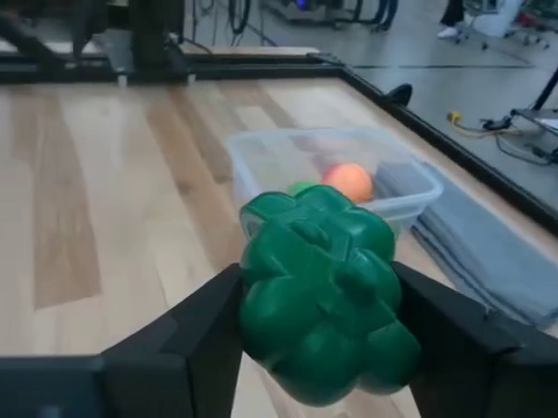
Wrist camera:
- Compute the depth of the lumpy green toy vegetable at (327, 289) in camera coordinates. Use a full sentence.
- The picture puts the lumpy green toy vegetable at (327, 289) at a depth of 0.08m.
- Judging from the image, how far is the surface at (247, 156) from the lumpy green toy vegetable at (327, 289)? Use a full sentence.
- Measured in 3D, the distance from the surface at (247, 156) to the lumpy green toy vegetable at (327, 289) is 0.26m.
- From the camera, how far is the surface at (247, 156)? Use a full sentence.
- The range from the camera to the surface at (247, 156) is 0.33m.
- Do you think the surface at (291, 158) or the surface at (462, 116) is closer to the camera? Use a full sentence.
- The nearer to the camera, of the surface at (291, 158) and the surface at (462, 116), is the surface at (291, 158).
